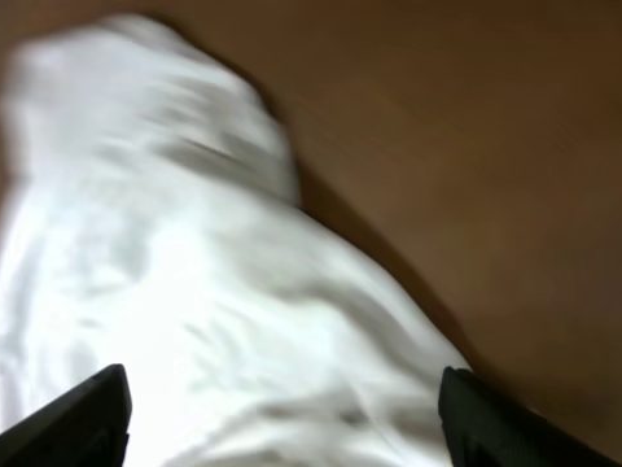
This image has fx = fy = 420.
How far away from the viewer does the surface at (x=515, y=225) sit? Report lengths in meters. 0.222 m
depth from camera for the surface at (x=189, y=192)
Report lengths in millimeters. 306 mm
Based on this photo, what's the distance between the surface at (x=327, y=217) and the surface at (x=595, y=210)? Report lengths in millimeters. 140 mm
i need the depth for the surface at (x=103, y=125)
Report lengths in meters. 0.341 m
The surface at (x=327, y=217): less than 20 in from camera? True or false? True
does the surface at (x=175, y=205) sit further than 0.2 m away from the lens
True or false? True
